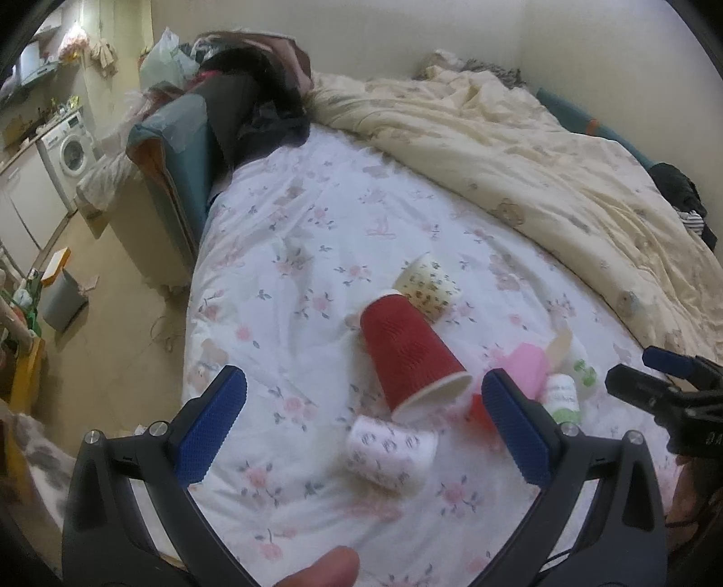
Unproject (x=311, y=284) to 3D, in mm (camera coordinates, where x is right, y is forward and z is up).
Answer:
(-68, 363, 7)

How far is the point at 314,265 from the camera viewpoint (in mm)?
383

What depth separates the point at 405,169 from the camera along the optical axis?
1.911ft

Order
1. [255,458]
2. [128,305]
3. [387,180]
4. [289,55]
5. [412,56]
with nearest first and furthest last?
[255,458] → [387,180] → [289,55] → [128,305] → [412,56]

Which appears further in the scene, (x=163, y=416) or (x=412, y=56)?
(x=412, y=56)

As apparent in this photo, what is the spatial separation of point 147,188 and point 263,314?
0.297 meters

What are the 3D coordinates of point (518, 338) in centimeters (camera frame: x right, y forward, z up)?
(21.7, 34.3, -6.8)

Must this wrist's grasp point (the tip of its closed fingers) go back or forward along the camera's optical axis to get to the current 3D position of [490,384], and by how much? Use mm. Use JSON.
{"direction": "back", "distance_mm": 28}

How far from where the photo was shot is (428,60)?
3.508 feet

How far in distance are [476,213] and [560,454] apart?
510 millimetres

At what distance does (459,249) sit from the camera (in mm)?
441

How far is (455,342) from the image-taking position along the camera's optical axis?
332mm

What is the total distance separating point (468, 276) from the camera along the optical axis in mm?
407

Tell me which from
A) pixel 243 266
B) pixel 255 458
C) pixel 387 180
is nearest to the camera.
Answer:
pixel 255 458

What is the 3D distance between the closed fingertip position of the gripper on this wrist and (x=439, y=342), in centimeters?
14.5

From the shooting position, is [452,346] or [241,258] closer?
[452,346]

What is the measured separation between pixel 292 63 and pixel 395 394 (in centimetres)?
116.2

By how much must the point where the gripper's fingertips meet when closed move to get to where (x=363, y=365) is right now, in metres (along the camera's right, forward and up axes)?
(0.000, 0.173, -0.050)

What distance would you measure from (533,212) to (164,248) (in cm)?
90.2

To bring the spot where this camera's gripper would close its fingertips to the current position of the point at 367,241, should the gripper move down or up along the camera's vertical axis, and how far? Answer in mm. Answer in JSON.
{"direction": "up", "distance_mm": 109}

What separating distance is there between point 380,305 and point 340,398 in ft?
0.350

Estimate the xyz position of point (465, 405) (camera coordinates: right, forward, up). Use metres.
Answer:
(0.115, 0.281, -0.131)

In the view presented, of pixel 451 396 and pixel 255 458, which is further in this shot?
pixel 451 396

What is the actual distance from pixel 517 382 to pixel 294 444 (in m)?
0.235

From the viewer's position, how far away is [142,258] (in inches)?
26.38

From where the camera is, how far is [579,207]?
0.443m

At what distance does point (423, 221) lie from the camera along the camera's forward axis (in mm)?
472
